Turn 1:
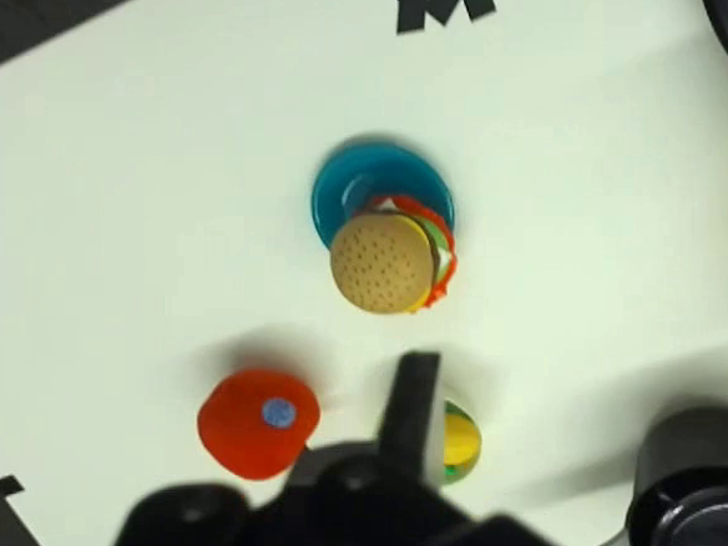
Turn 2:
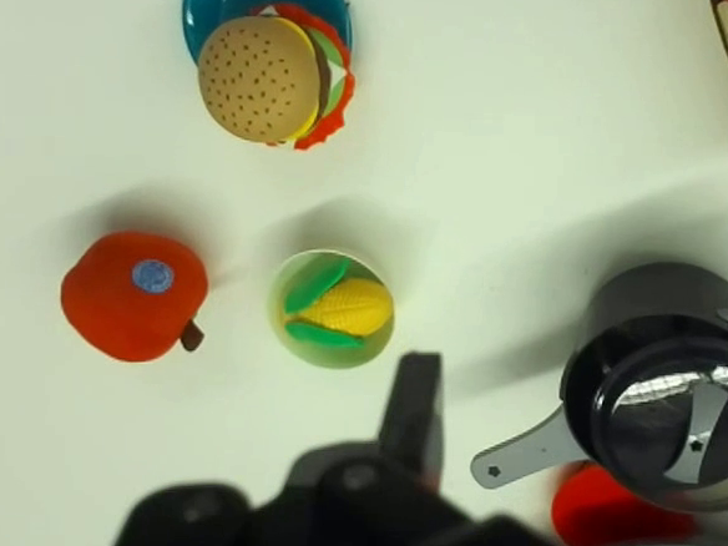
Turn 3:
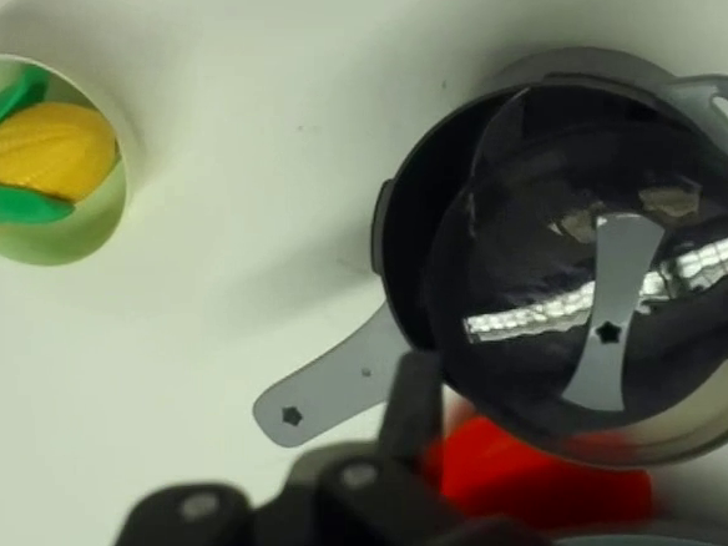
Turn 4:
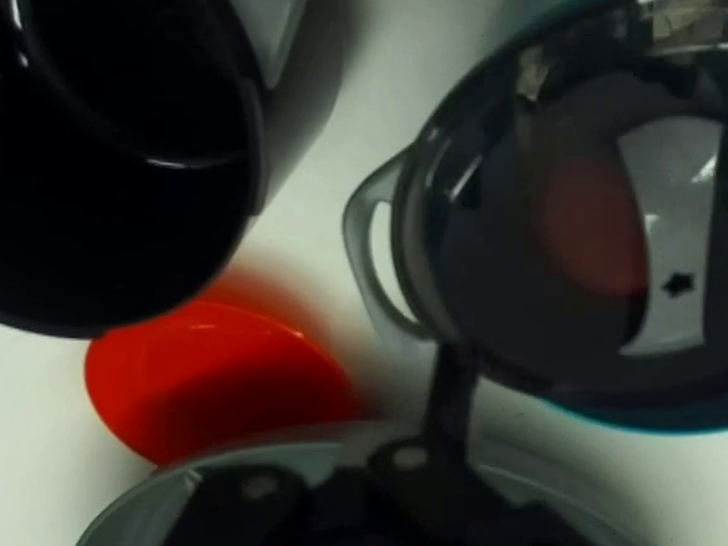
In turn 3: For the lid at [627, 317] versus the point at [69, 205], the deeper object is the point at [69, 205].
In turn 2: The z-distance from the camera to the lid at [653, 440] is 47.8 cm.
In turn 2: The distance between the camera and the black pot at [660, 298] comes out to 47.5 cm.
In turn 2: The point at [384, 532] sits 10.5 cm from the camera.
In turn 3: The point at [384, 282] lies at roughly 28.8 cm from the camera.
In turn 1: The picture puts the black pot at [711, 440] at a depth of 57.4 cm.
